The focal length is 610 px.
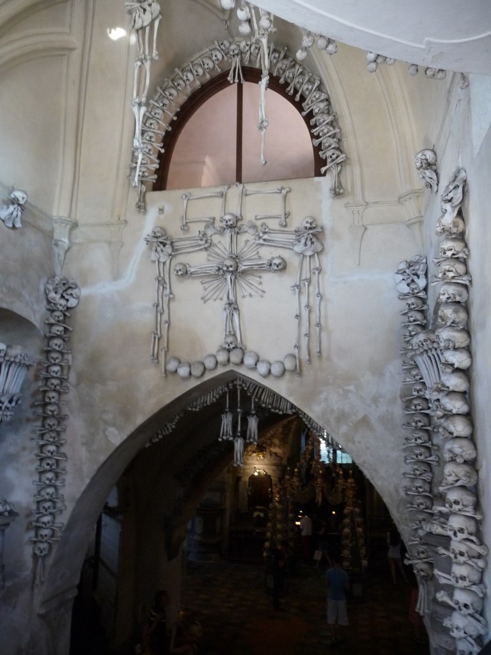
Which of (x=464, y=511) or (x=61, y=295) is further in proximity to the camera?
(x=61, y=295)

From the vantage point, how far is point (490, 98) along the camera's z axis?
218 cm

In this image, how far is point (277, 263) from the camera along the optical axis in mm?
4188

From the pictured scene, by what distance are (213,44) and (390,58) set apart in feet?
11.3

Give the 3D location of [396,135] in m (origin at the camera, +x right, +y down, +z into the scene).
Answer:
(1.02, -1.29, 4.13)

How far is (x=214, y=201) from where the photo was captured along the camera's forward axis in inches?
176

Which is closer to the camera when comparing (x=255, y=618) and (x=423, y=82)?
(x=423, y=82)

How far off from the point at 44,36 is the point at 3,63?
1.33 ft

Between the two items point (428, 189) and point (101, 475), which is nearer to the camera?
point (428, 189)

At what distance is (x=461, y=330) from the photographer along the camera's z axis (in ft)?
7.98

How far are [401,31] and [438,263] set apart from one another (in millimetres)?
1296

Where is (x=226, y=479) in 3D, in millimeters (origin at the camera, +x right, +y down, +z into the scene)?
(-403, 3135, 12672)

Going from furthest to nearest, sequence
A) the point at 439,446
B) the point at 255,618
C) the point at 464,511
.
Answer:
the point at 255,618 → the point at 439,446 → the point at 464,511

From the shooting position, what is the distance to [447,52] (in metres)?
1.52

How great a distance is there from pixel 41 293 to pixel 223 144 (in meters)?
1.83

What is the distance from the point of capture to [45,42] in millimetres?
4273

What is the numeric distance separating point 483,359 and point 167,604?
196 inches

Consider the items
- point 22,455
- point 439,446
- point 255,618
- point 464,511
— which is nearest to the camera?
point 464,511

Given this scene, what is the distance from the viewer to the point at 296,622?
24.7ft

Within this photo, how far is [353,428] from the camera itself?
154 inches

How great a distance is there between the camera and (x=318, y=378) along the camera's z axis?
159 inches

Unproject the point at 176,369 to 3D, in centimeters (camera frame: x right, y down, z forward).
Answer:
(-48, 29, 425)

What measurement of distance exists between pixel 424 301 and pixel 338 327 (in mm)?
591
